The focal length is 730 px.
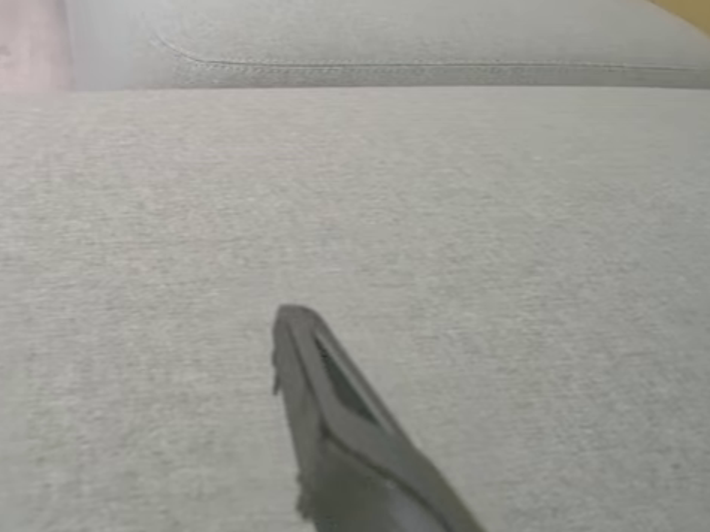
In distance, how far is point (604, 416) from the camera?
0.709 feet

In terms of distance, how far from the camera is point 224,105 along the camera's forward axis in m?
0.363

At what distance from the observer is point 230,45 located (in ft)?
1.879

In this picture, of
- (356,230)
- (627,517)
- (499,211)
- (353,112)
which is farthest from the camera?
(353,112)

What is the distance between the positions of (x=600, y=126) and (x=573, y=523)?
259mm

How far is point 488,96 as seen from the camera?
430mm

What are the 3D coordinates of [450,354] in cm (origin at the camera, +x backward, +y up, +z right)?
(-22.2, -2.5, 2.5)

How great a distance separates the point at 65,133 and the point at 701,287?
0.796ft

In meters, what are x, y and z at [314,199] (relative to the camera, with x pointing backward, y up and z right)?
(-0.281, 0.025, -0.015)

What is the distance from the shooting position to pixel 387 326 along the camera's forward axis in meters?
0.226

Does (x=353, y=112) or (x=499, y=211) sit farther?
(x=353, y=112)

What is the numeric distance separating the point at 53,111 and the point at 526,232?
8.33 inches

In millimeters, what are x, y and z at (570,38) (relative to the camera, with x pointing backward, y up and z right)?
(-687, 190, 171)

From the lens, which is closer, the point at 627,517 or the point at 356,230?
the point at 627,517

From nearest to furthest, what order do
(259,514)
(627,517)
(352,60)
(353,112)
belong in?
1. (259,514)
2. (627,517)
3. (353,112)
4. (352,60)

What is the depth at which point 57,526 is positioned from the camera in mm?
147

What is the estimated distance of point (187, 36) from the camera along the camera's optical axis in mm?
582

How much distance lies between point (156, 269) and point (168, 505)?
87 mm

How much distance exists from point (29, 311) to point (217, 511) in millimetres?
83

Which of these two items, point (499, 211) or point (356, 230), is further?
point (499, 211)

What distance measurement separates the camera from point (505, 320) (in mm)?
240

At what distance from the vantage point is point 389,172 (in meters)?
0.312

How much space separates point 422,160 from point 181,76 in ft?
0.999
